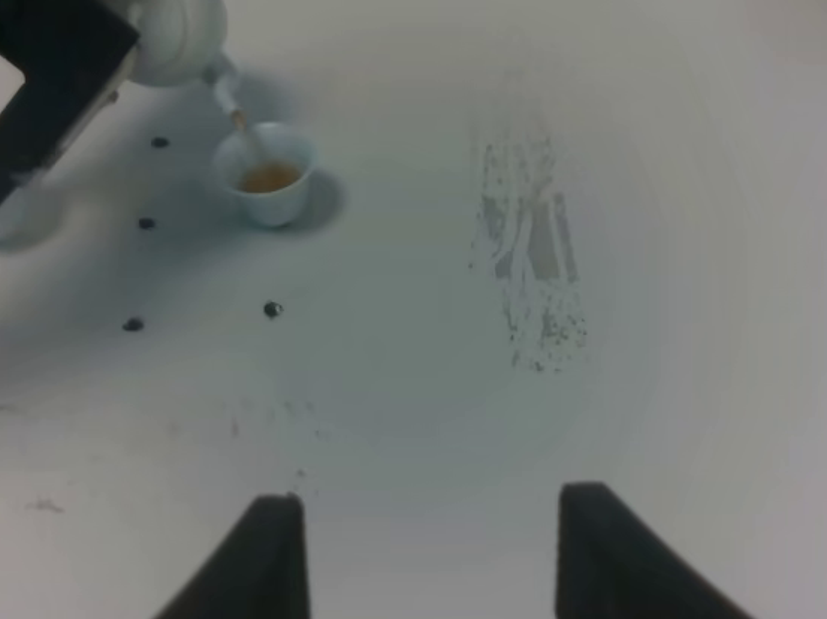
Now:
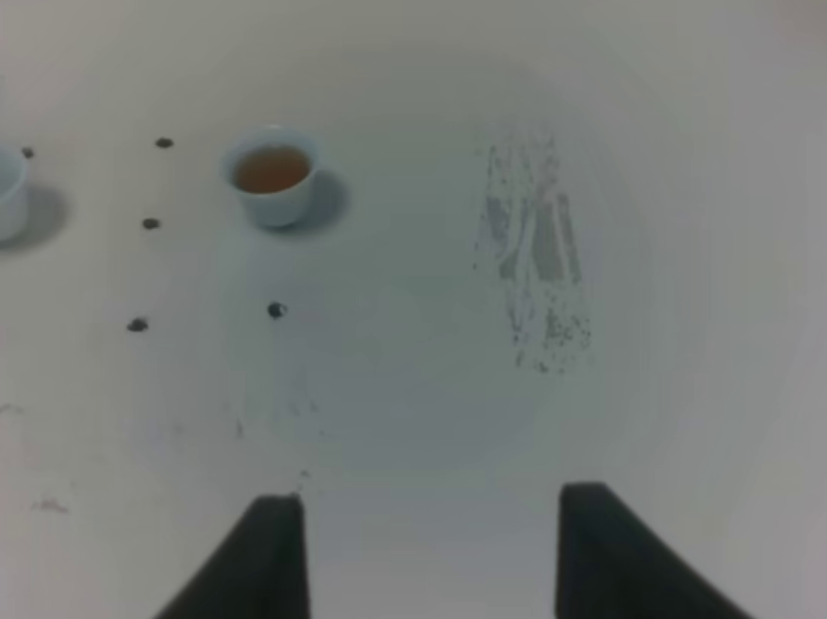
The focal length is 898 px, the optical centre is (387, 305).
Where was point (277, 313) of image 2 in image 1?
[273, 312]
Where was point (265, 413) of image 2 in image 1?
[260, 413]
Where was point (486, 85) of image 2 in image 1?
[483, 84]
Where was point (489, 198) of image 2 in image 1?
[485, 197]
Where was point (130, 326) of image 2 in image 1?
[126, 326]
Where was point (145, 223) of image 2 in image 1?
[141, 223]
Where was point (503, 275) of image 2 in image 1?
[498, 275]
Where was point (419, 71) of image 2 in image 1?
[415, 69]
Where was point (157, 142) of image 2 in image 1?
[153, 142]
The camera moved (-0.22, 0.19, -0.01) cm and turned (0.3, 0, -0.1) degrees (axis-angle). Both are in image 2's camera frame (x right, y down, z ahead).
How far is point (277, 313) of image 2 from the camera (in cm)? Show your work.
Same point in image 1: (273, 312)
Lens distortion: small
With the camera's turn undone = (273, 312) rotated by (-0.3, 0, 0.1) degrees = (273, 317)
Disparity in x = 273 − 277 = -4 px, too small to triangulate
Depth ≈ 46.8 cm
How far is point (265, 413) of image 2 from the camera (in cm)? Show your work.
Same point in image 1: (260, 413)
Lens distortion: small
With the camera's turn undone = (260, 413) rotated by (-0.3, 0, 0.1) degrees = (260, 418)
Disparity in x = 260 − 265 = -5 px, too small to triangulate
Depth ≈ 42.7 cm
